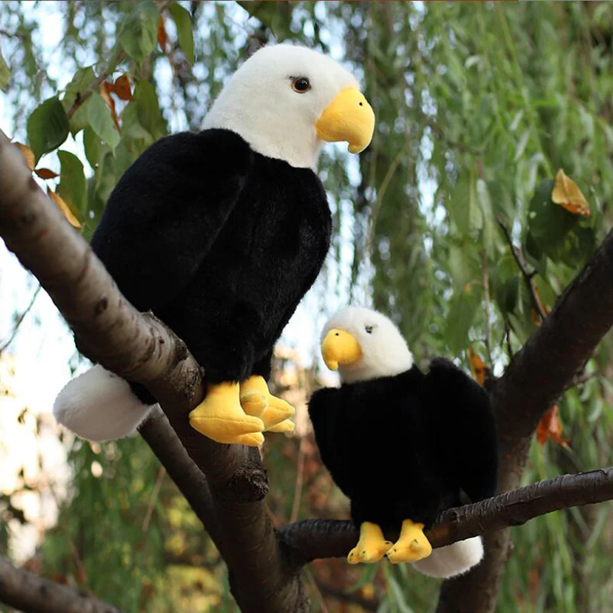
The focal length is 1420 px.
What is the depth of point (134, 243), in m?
1.178
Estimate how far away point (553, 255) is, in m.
1.643
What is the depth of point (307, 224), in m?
1.306
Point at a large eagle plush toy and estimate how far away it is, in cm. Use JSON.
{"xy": [225, 241], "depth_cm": 125.8}
